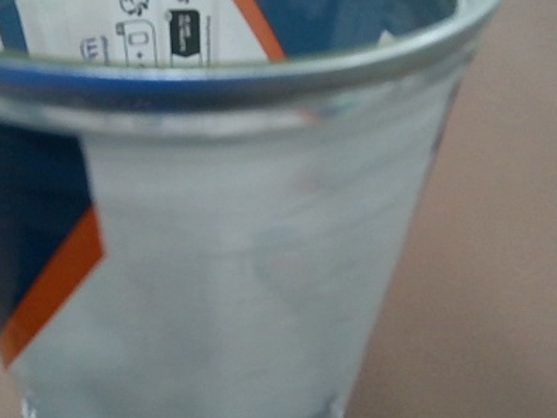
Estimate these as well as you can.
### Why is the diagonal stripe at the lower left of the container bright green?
The diagonal stripe at the lower left is not green; it is orange.

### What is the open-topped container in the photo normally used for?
Holding or storing things

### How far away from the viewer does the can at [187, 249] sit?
2.6 inches.

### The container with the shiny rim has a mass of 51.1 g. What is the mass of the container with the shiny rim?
The container has a mass of 51.1 g.

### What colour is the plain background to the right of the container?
Pinkish brown

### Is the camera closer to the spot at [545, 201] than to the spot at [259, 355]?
No.

